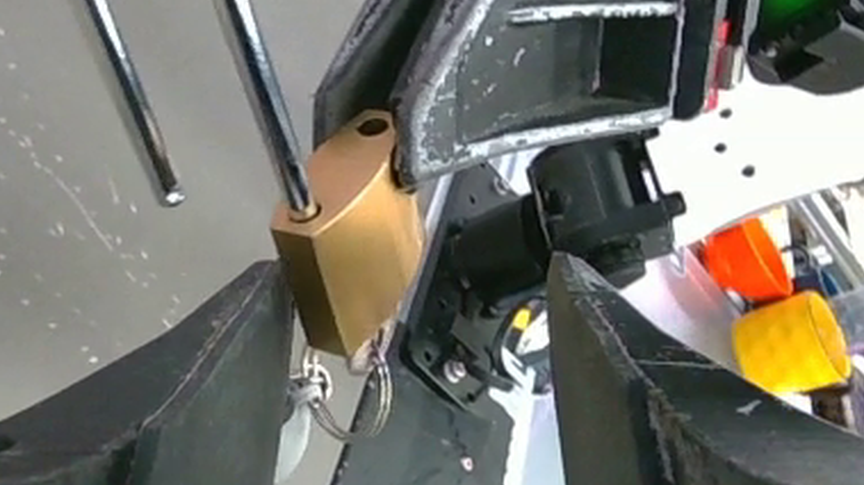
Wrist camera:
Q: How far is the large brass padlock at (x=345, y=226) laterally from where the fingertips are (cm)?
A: Left: 1.1 cm.
